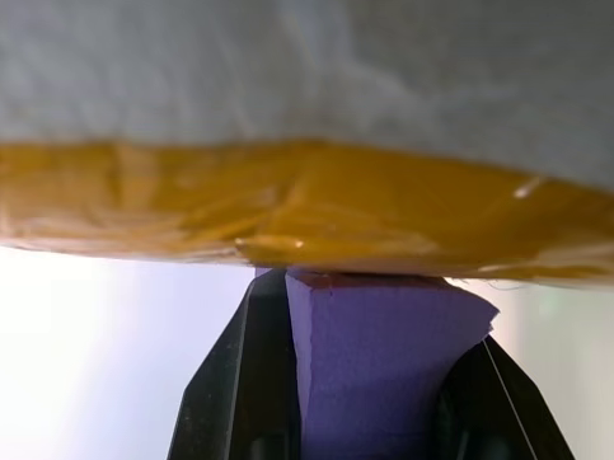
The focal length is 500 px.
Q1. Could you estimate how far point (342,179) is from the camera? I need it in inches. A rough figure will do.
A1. About 2 inches.

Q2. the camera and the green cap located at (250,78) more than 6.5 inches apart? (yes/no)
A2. I can't spot any green cap.

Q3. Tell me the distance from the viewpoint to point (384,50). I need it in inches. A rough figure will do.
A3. About 2 inches.

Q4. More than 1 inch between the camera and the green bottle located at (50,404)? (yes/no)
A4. I can't find the green bottle in this picture.

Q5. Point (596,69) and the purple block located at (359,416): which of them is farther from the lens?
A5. The purple block located at (359,416).

